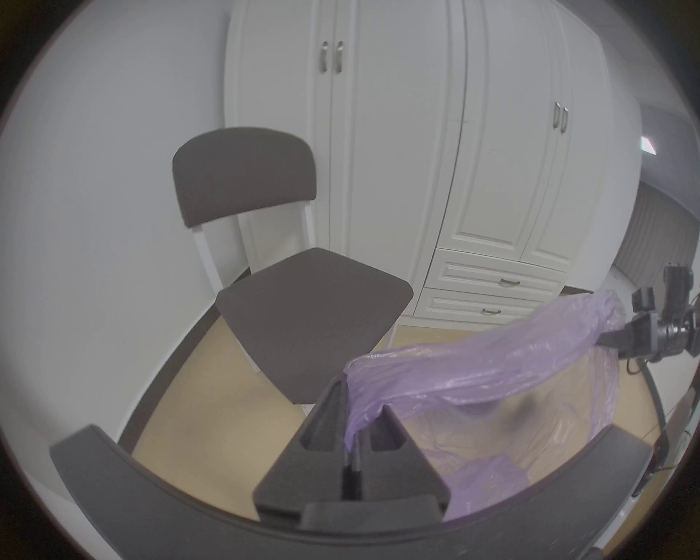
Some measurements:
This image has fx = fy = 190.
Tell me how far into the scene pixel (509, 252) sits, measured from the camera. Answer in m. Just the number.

0.617

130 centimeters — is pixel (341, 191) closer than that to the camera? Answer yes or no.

yes

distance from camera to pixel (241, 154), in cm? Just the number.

34.5

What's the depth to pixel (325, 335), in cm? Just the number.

32.6

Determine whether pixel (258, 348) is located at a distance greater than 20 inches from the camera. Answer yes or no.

no

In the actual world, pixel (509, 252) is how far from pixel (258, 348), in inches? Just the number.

35.4

